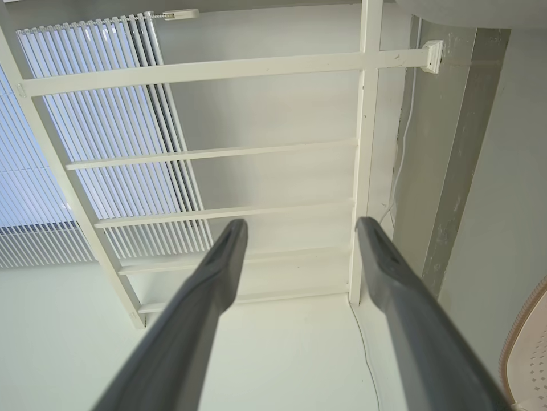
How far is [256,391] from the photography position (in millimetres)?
1017

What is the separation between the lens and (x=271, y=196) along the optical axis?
1.128 m

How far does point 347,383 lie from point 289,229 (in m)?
0.620

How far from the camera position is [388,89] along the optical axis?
0.893 m

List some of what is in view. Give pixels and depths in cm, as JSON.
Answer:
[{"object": "basket", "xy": [541, 336], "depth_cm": 36.9}]

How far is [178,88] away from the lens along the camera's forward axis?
0.929 metres

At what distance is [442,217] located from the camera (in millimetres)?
718

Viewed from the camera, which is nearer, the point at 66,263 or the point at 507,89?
the point at 507,89

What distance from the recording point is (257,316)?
108.2 centimetres

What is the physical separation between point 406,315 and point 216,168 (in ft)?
3.439

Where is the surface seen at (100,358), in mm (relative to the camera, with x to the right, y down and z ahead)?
(-693, 615, 1143)

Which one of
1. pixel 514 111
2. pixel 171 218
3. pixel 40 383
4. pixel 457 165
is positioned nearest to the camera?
pixel 514 111

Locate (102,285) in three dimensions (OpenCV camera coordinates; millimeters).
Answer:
(-750, 353, 1265)

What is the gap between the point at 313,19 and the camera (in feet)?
2.717

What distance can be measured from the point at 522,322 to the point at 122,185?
3.675 feet

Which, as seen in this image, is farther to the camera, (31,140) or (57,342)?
(57,342)

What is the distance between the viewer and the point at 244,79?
91.6 centimetres

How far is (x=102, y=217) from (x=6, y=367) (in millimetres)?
774
